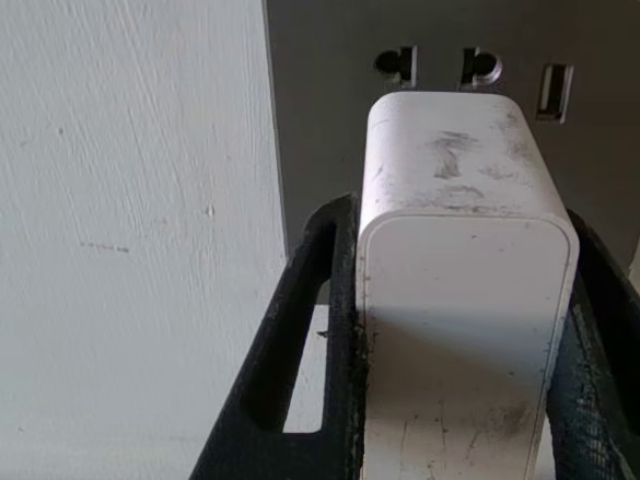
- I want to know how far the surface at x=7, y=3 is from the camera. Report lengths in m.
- 0.164 m
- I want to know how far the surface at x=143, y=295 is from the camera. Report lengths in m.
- 0.208 m
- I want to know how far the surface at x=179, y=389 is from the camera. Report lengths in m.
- 0.228 m
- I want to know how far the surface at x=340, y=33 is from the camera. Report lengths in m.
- 0.151 m
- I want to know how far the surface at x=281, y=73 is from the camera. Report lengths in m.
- 0.156 m
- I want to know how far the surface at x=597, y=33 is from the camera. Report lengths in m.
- 0.146 m
